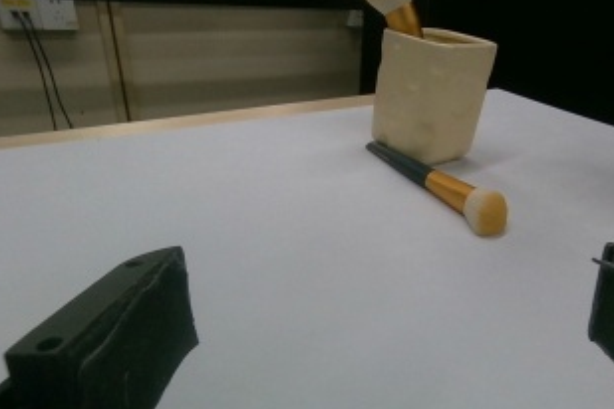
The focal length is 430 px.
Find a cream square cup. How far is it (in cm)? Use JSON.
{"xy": [434, 72], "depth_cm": 35.3}
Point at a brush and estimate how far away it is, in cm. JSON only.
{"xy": [477, 203], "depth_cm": 31.1}
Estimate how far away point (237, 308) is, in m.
0.225
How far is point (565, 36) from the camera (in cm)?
93.0
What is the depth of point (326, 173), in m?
0.374
